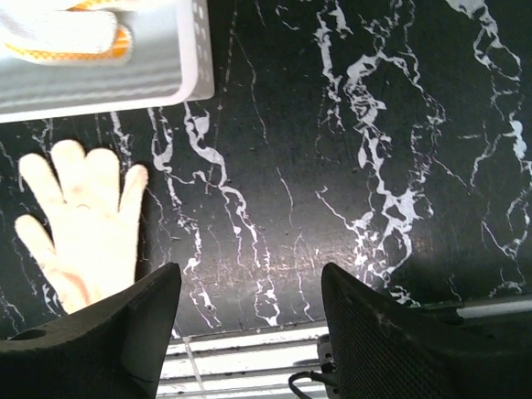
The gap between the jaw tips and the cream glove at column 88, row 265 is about 27.0 cm.
